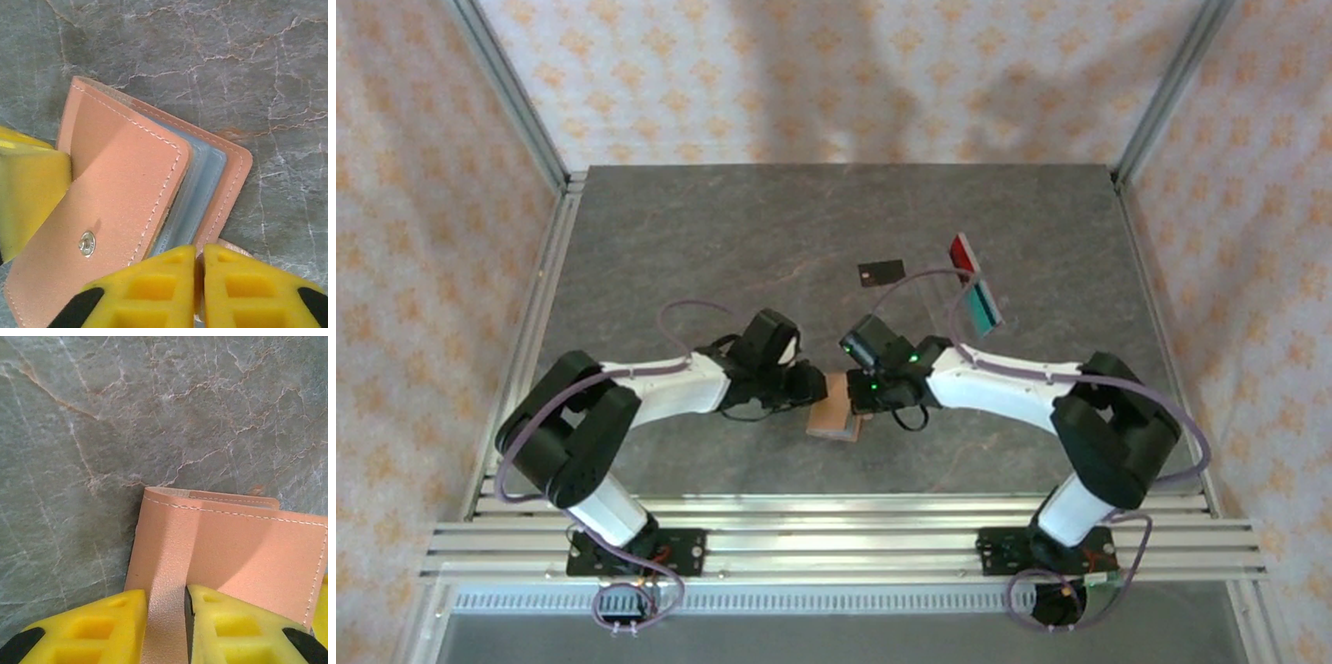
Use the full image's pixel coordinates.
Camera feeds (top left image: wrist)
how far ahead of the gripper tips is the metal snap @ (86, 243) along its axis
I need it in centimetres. 1.2 centimetres
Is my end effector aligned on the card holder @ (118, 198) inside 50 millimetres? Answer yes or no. yes
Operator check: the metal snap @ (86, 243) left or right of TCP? left
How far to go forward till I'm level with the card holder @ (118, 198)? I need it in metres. 0.013 metres
